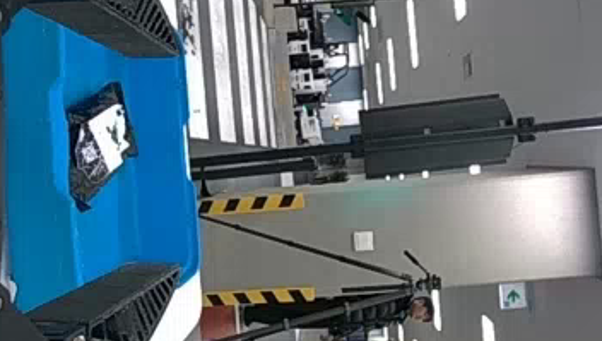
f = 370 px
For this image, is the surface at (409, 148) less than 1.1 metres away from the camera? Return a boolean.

False

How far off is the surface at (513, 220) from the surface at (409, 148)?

Around 1.20 metres.

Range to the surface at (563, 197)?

Around 2.36 metres.

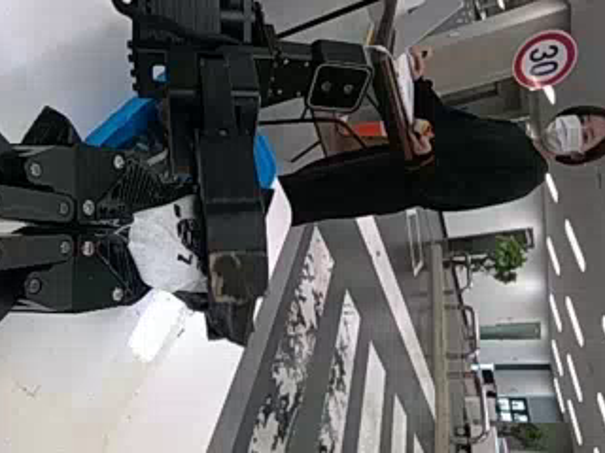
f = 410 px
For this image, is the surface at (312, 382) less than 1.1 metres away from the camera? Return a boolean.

False

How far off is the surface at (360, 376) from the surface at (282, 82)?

Around 3.47 metres.

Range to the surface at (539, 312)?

Around 8.48 metres.

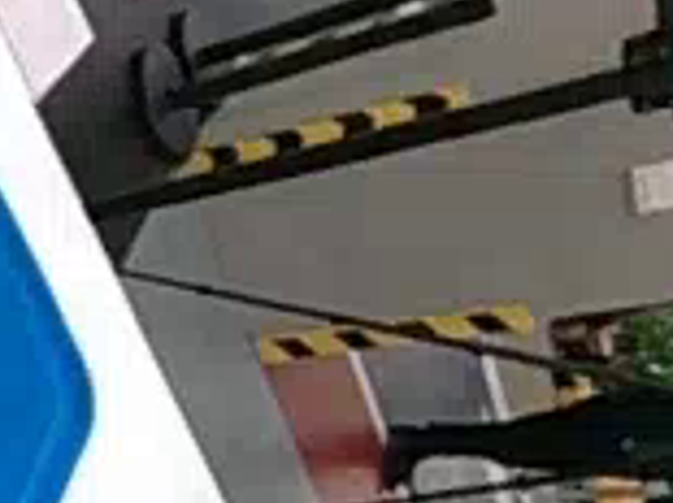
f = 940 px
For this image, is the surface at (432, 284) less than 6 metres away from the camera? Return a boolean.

True

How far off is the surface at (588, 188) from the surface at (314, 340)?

Around 0.88 metres.

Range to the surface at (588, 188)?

Around 2.57 metres.

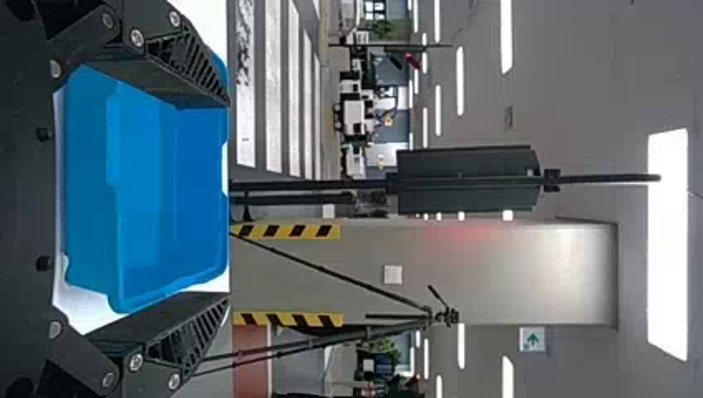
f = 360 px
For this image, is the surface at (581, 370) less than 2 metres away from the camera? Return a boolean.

False

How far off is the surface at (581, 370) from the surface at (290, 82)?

Around 4.17 metres.

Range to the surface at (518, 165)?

Around 1.83 metres.

